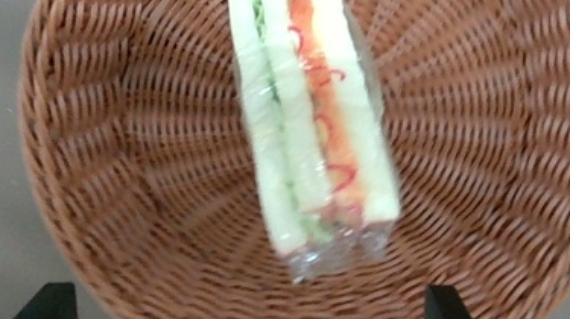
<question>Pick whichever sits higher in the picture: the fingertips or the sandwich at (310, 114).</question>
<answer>the sandwich at (310, 114)</answer>
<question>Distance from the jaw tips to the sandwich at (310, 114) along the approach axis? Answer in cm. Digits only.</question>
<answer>6.7</answer>
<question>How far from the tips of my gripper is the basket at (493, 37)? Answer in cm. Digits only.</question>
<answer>20.1</answer>
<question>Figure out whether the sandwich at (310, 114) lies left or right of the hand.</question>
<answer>right</answer>
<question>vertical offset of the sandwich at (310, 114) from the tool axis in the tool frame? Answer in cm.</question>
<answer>3.8 up</answer>
